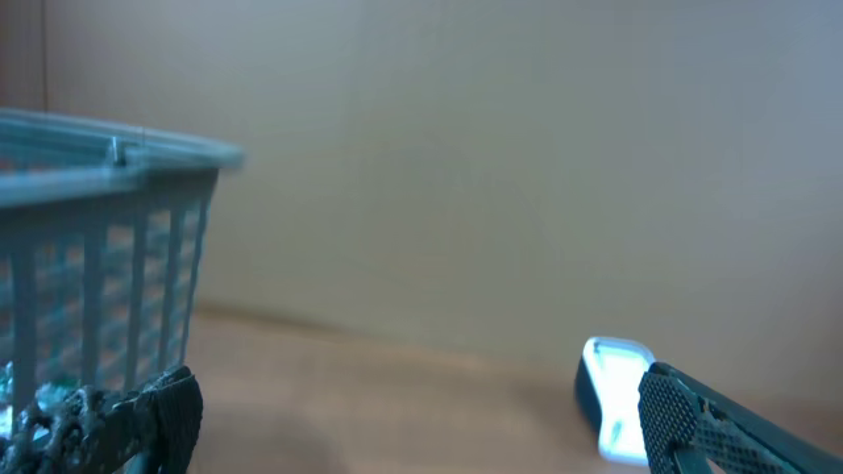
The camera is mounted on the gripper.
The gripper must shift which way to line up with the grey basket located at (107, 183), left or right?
left
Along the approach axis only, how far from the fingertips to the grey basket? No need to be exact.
5 inches
